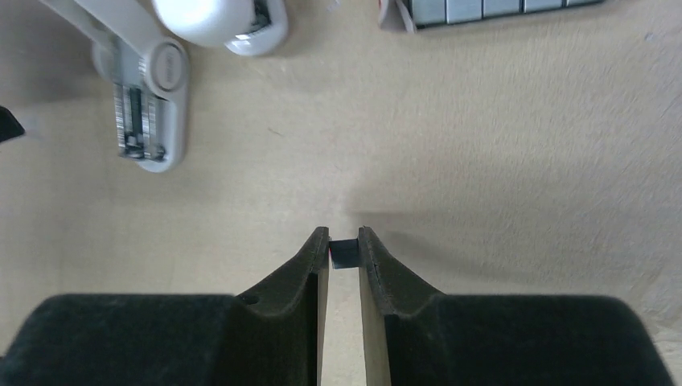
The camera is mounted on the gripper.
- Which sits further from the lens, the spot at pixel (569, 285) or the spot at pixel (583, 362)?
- The spot at pixel (569, 285).
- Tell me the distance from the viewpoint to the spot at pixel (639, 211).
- 14.0 cm.
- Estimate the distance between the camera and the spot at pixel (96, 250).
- 21.4 cm.
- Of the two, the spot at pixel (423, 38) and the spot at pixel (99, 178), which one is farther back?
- The spot at pixel (99, 178).
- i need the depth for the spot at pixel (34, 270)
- 23.3 cm.
